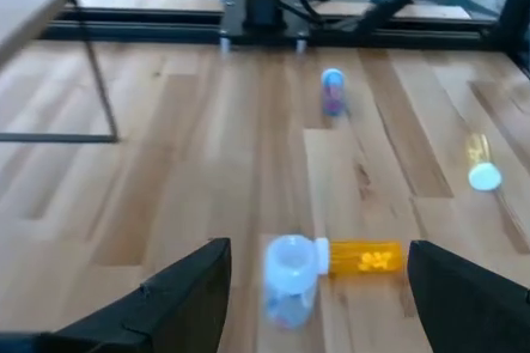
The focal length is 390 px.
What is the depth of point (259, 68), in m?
0.512
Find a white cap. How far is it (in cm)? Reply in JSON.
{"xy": [485, 176], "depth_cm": 35.8}
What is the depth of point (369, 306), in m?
0.275
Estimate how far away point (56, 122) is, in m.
0.411
